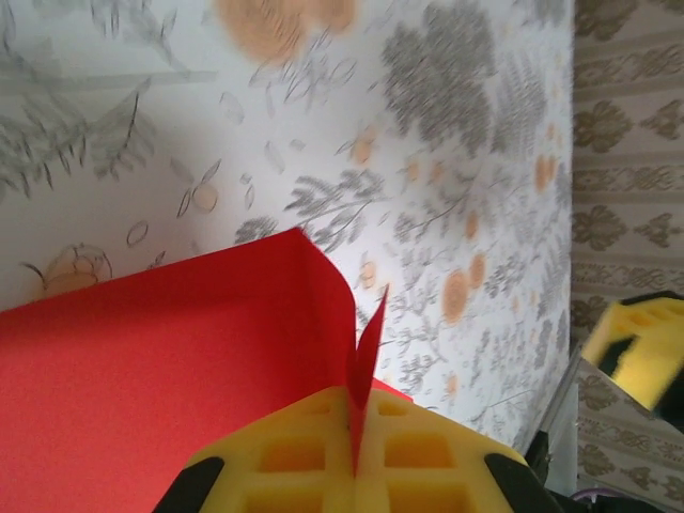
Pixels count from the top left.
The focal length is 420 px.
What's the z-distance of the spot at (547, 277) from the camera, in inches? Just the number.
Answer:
19.1
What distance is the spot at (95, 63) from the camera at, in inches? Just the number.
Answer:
4.4
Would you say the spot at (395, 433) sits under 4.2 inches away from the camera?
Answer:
yes
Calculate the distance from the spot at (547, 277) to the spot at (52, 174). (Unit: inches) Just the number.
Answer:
19.4
